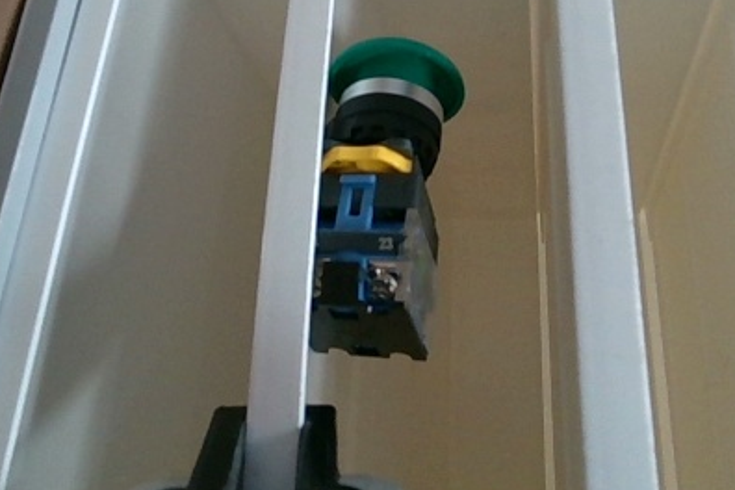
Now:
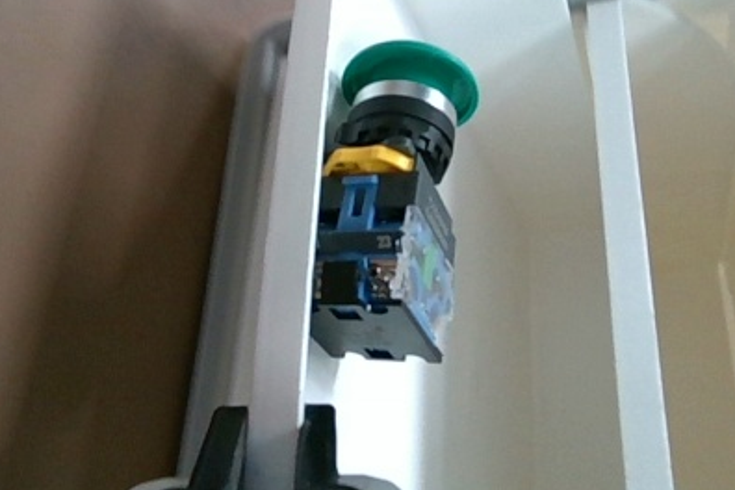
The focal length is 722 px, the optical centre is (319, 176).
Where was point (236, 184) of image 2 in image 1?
[24, 23]
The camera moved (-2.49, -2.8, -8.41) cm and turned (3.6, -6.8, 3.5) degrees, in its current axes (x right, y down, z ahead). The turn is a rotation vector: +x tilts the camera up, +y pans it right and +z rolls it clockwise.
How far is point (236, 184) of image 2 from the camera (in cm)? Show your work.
Match in image 1: (24, 23)
Lens distortion: small
Without the rotation = (24, 23) rotated by (-3.6, 6.8, -3.5) degrees = (115, 90)
Parallax in x = 115 - 236 = -121 px
Pixels from centre = 115 - 319 = -204 px
Depth = (focal length × move right - pixels from centre × move ahead) / parallax = (722 × (-2.49) - (-204) × (-8.41)) / (-121) = (-1797.78 - 1715.64) / (-121) = -3513.42 / (-121) = 29.0 cm
